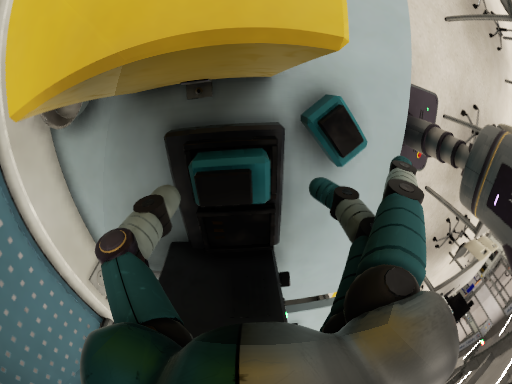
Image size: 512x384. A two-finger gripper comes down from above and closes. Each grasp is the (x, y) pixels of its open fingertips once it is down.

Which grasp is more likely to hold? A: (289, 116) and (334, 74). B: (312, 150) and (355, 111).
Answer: B

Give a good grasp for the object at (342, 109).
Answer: [[313, 148], [355, 113]]

